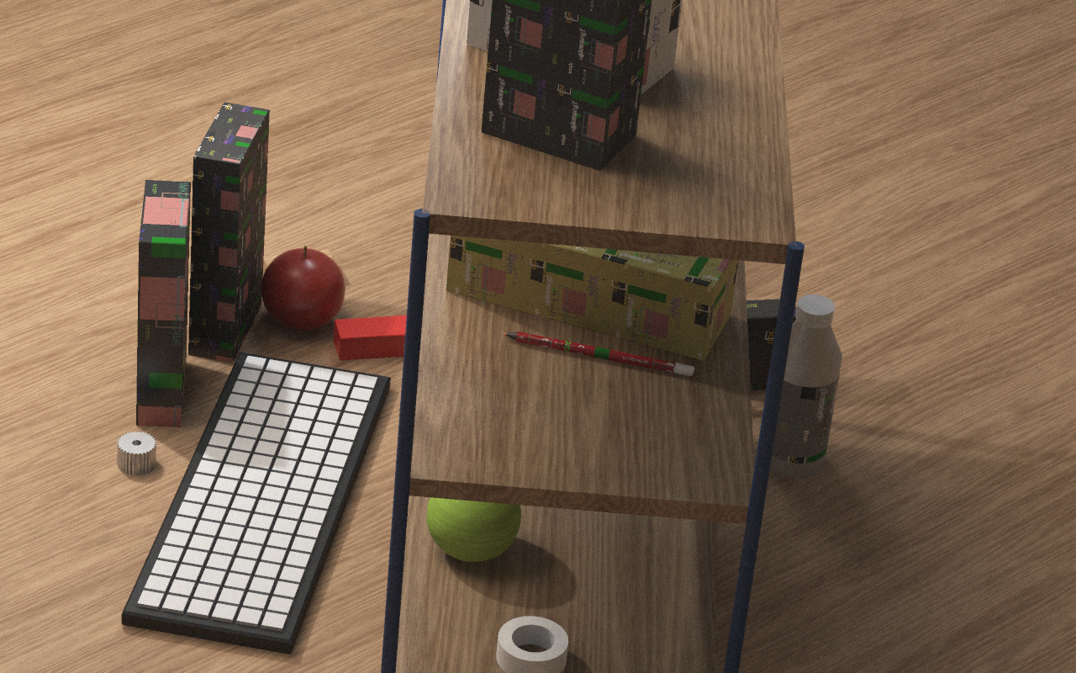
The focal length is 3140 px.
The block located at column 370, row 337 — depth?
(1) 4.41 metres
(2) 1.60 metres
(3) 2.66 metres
3
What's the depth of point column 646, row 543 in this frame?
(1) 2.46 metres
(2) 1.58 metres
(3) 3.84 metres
1
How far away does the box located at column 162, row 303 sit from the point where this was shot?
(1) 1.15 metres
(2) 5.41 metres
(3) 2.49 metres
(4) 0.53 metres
3
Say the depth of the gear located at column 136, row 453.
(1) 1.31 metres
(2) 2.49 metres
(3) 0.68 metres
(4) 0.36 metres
2
